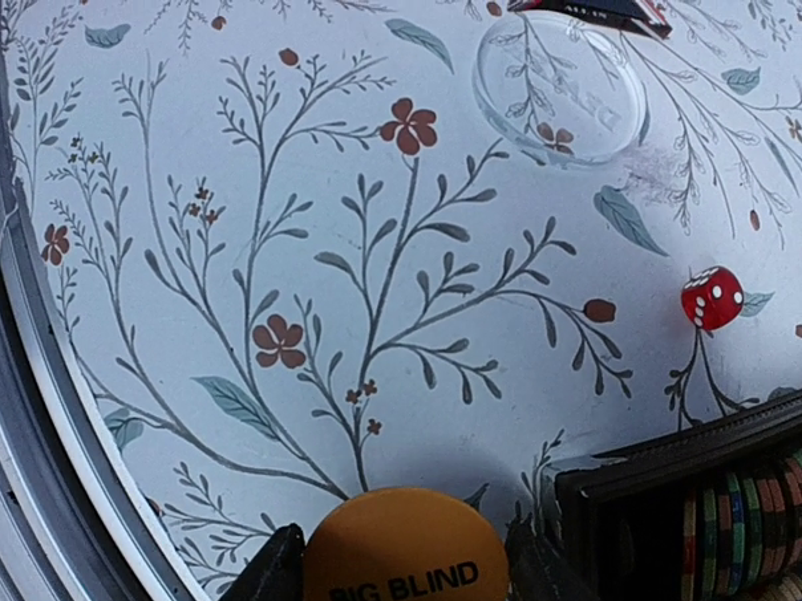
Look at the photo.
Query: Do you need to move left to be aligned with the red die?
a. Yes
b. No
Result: b
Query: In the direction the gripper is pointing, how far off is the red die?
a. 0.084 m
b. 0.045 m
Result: b
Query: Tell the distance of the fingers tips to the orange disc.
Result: 0.008 m
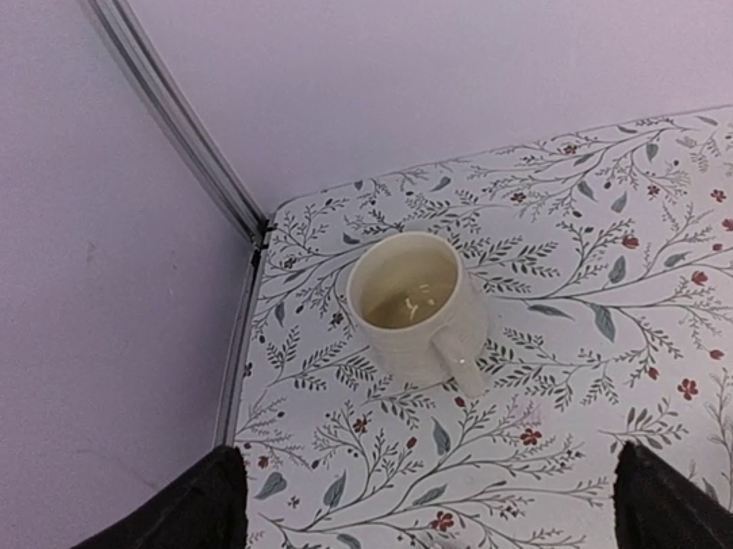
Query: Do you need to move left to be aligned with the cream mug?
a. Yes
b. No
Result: a
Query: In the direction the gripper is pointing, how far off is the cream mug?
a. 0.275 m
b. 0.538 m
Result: a
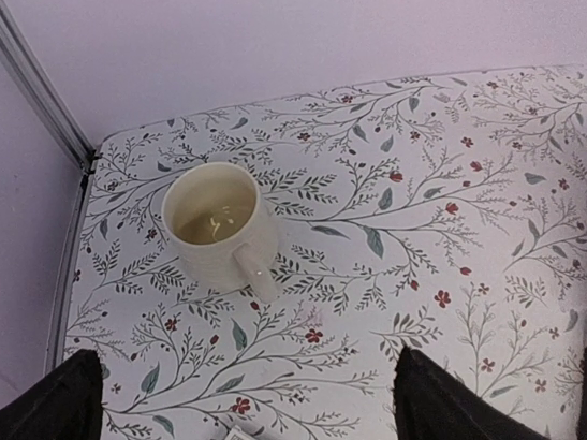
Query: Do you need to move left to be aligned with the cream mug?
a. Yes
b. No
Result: a
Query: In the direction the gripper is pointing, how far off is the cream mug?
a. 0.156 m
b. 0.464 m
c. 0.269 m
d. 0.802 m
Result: c
